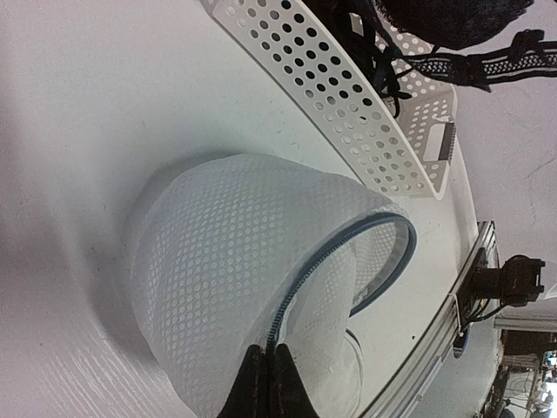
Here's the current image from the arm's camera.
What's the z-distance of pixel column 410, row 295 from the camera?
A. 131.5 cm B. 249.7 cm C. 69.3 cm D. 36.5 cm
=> D
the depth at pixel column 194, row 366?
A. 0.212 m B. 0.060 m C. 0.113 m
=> C
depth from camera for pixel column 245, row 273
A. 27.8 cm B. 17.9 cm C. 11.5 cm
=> C
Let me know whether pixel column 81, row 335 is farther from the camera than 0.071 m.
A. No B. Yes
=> B
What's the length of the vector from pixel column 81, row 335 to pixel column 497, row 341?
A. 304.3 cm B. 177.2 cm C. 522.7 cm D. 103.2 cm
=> D
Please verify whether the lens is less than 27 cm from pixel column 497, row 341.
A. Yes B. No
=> B
